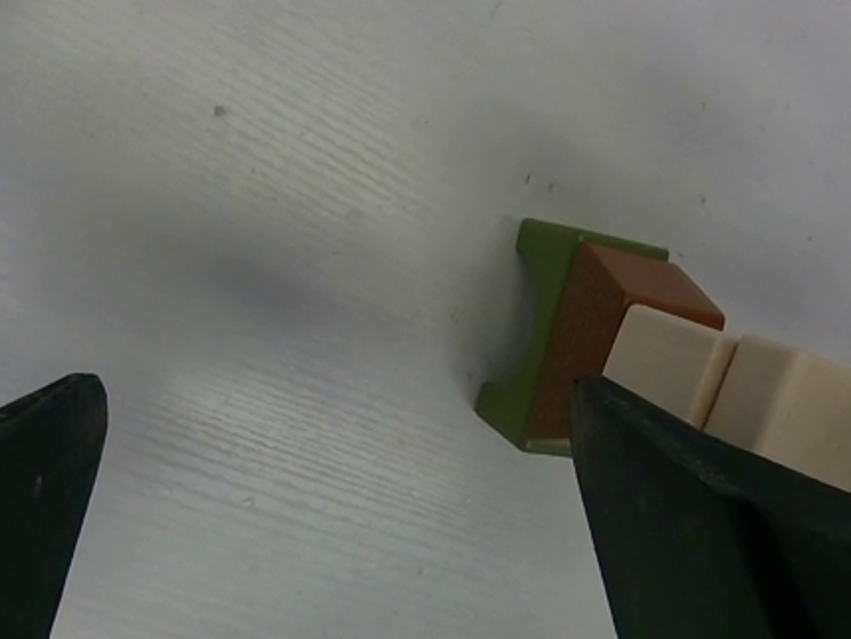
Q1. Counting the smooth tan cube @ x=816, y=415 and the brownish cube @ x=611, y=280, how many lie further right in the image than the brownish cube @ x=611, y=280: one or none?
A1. one

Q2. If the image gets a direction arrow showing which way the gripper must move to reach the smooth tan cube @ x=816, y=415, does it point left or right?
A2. right

